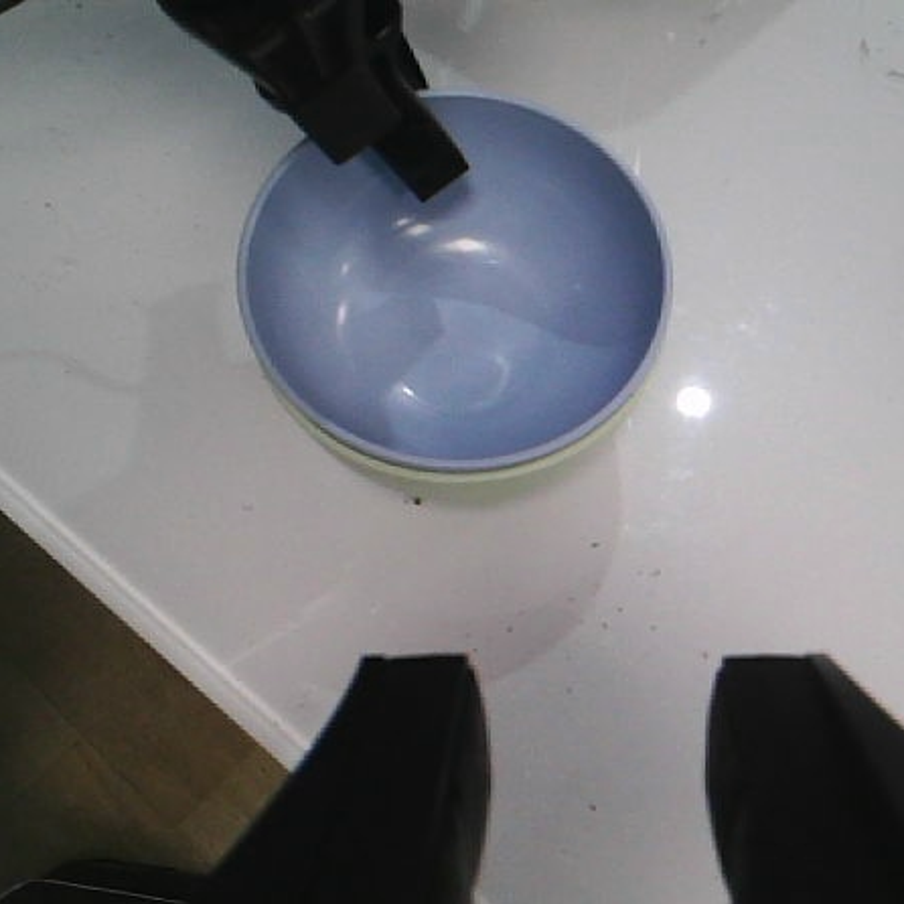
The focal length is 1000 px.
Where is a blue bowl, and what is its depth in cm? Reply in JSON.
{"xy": [461, 333], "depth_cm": 36.8}
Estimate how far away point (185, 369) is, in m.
0.379
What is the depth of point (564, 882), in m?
0.299
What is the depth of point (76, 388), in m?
0.373
